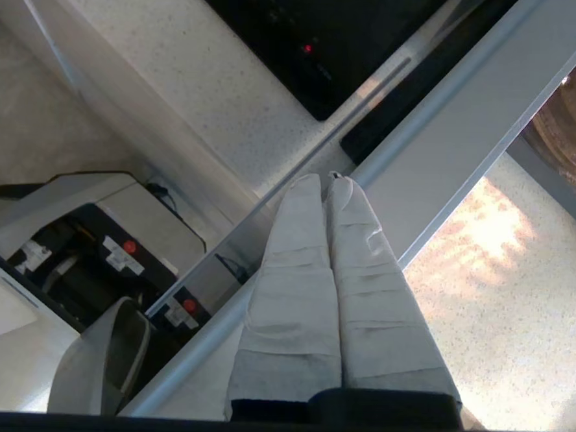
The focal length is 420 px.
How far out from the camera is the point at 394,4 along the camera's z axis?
431mm

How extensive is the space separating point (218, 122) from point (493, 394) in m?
0.430

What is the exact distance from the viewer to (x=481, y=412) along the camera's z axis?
1.554ft

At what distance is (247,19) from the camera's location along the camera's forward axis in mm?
401

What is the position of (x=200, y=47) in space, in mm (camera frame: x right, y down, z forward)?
(-83, -160, 391)

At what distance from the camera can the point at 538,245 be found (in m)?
0.501

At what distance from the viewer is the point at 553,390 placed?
0.500 meters

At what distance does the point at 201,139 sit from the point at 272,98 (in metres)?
0.080

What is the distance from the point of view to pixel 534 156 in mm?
447

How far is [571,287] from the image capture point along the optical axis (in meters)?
0.512

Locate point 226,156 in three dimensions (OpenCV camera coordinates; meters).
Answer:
(-0.059, -0.056, 0.394)

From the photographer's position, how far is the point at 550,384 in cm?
49.9

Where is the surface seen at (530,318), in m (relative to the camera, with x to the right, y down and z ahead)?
(0.287, 0.122, 0.495)

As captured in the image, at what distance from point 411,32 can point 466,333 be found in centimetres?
33.6

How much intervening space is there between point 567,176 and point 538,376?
0.237m

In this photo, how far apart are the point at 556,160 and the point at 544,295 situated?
0.166 meters

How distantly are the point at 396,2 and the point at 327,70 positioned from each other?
0.107 metres

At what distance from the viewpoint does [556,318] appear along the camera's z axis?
1.654 feet
